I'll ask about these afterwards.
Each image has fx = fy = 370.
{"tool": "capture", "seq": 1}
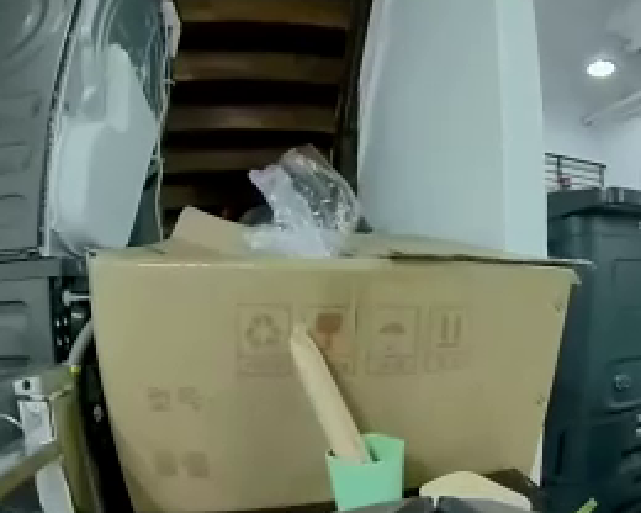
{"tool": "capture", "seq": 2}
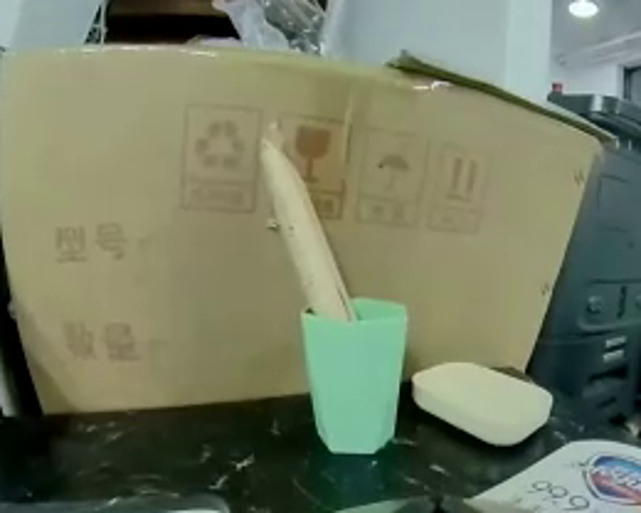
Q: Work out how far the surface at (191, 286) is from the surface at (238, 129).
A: Approx. 114 millimeters.
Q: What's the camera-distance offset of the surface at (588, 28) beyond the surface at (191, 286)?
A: Approx. 4046 millimeters.
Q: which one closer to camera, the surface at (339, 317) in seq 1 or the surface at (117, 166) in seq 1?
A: The surface at (339, 317) in seq 1.
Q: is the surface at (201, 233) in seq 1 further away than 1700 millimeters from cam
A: No.
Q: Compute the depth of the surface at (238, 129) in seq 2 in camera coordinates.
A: Approx. 256 millimeters.
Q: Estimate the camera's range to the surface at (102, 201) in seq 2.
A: Approx. 257 millimeters.
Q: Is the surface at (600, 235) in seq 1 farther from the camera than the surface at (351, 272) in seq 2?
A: Yes.
